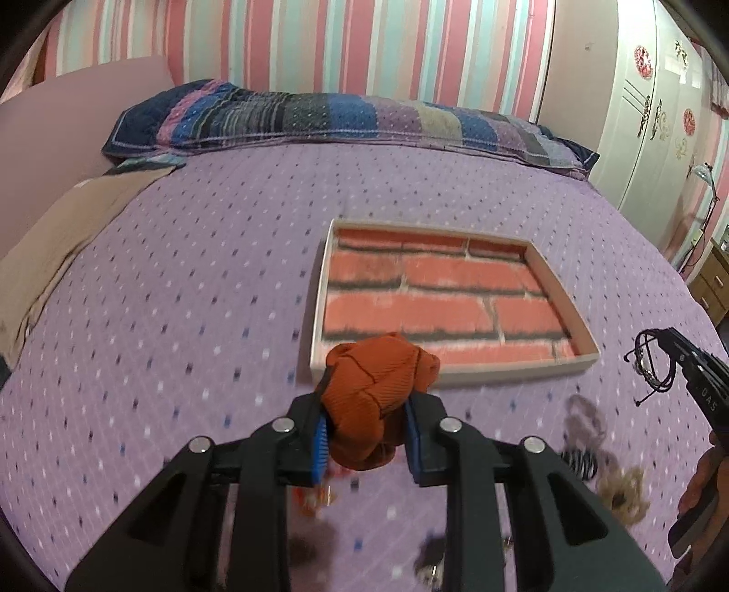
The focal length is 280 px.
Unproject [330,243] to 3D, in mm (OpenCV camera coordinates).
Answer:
(-47, -74, 375)

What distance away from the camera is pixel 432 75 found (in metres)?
1.19

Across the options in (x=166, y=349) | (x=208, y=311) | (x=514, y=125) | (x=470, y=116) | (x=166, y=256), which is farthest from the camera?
(x=514, y=125)

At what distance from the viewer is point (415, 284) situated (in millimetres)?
362

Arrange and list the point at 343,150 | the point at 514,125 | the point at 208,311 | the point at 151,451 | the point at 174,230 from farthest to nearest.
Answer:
the point at 514,125
the point at 343,150
the point at 174,230
the point at 208,311
the point at 151,451

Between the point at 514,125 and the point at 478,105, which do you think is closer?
the point at 514,125

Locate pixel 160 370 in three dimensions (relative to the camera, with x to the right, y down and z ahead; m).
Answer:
(-0.216, 0.076, 0.232)

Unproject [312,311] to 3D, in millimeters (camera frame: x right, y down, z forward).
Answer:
(-60, 15, 316)

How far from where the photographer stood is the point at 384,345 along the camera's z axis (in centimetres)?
10.7

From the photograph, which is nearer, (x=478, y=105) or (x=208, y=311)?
(x=208, y=311)

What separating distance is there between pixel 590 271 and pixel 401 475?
0.54 meters

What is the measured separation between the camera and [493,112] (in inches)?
48.34

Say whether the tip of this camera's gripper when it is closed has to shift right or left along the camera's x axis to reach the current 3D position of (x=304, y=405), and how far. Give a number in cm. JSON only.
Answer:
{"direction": "left", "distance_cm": 2.0}

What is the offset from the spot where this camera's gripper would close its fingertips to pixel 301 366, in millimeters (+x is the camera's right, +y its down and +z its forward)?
(-62, 31, 134)

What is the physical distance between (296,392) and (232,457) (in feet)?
0.61

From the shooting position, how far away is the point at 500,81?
46.33 inches

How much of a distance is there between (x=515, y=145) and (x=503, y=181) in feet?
1.35

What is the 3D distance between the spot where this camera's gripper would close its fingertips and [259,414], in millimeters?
145

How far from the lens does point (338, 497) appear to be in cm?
17.6

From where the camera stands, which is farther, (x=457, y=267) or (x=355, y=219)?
(x=355, y=219)

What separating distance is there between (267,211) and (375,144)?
575 mm

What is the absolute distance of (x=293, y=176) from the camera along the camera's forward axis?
614 mm

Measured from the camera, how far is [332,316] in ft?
1.02

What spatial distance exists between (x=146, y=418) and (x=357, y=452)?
9.55 inches

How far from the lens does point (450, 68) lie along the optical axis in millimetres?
1151

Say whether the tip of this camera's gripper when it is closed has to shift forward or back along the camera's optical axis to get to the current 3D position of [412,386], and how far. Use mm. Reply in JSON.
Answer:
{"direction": "back", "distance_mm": 35}

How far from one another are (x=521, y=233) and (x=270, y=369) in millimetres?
517
